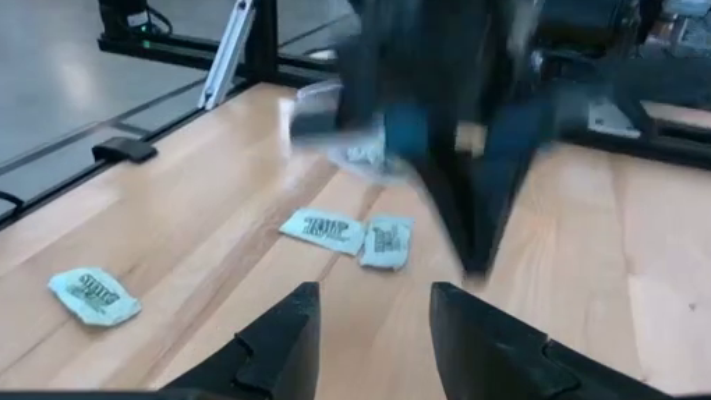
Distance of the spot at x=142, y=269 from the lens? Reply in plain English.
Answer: 286 millimetres, roughly.
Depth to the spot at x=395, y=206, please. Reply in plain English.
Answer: Somewhere near 371 millimetres.
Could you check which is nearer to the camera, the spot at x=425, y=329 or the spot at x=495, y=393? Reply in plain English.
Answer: I'd say the spot at x=495, y=393.
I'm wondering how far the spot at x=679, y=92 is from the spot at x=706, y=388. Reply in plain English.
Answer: approx 182 millimetres
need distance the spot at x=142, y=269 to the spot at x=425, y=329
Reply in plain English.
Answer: Best guess: 184 millimetres.
